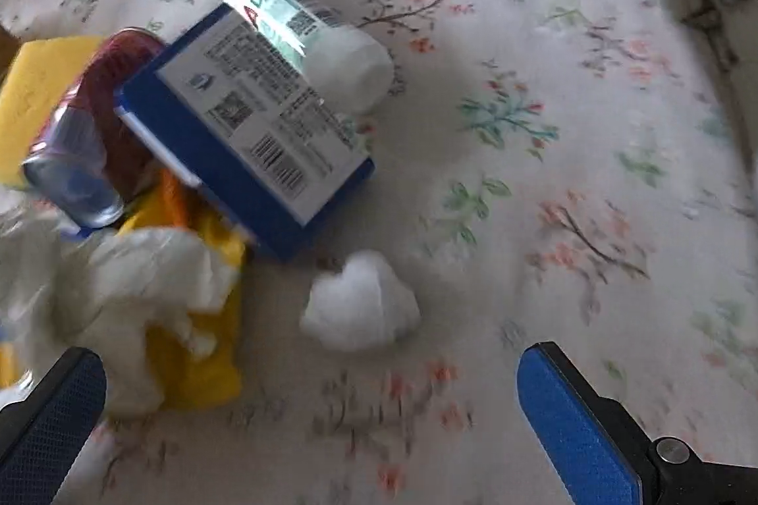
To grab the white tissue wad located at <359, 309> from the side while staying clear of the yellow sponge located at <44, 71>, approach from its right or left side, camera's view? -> right
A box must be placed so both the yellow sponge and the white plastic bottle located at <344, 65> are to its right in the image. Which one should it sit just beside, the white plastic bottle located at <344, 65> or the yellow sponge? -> the yellow sponge
